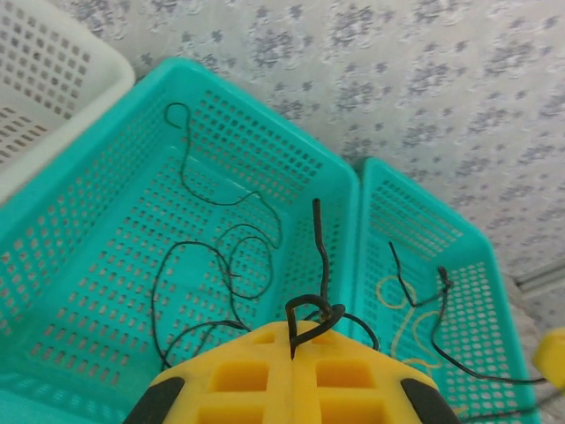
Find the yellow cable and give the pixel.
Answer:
(380, 296)

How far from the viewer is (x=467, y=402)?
42.6 cm

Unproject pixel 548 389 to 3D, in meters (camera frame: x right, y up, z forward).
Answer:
(0.458, -0.309, 0.601)

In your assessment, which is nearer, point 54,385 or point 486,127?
point 54,385

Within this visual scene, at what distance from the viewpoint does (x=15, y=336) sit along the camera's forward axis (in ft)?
0.82

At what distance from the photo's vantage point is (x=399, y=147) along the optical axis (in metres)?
0.49

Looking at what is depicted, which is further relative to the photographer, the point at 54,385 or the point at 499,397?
the point at 499,397

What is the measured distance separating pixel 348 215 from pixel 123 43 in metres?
0.31

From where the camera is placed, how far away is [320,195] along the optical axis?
0.46m

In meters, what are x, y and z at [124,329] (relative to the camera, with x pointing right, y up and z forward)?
(-0.142, -0.102, 0.299)

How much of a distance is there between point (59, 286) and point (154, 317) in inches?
3.23

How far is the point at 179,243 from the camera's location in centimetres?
34.3

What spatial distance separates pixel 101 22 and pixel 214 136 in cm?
16.4

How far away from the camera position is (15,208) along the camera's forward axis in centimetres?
21.0

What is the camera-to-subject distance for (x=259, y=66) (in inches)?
15.60

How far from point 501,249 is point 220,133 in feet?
2.05

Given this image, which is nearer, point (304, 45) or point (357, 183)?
point (304, 45)

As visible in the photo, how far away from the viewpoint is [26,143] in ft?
1.11
